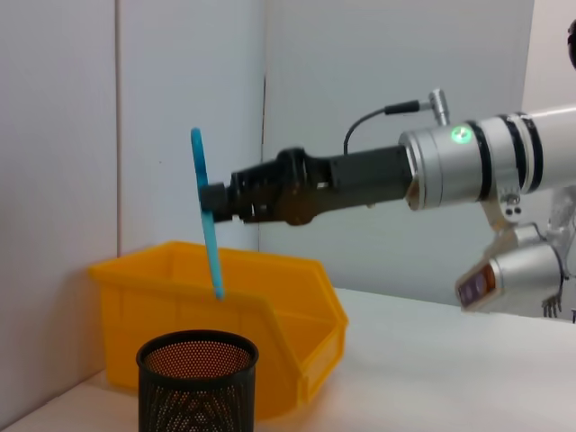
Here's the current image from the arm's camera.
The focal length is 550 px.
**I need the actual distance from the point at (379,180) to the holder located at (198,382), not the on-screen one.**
18.3 centimetres.

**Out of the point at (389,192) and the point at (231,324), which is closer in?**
The point at (389,192).

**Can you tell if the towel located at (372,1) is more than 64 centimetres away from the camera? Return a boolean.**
I'd need a view that shows the towel, and this one doesn't.

